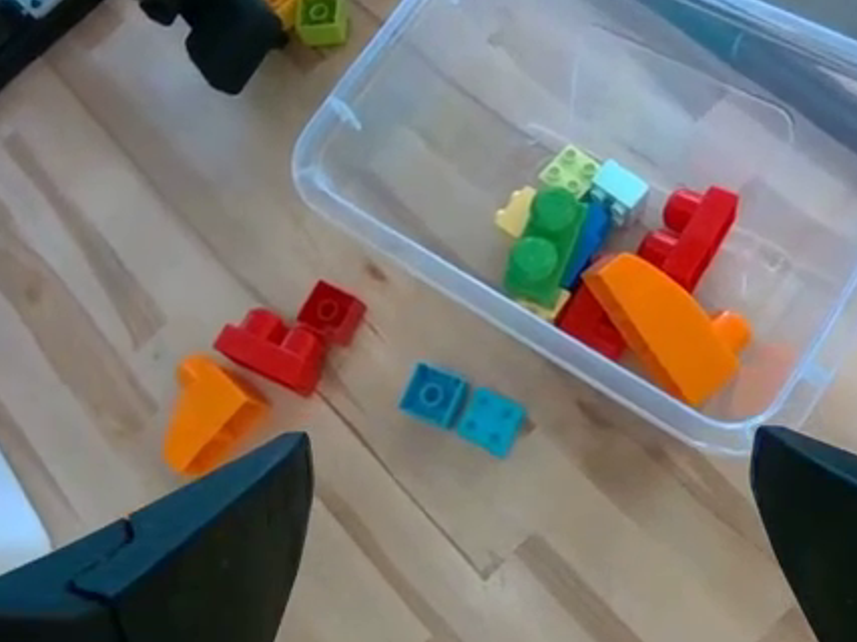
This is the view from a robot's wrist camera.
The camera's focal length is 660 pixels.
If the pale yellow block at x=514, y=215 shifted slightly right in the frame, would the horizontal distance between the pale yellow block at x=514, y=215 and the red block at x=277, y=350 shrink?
No.

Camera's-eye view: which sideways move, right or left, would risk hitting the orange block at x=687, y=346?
Right.

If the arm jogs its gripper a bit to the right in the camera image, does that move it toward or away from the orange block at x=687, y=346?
Toward.

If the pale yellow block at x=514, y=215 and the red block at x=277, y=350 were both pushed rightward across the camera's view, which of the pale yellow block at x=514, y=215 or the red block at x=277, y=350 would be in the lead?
The pale yellow block.

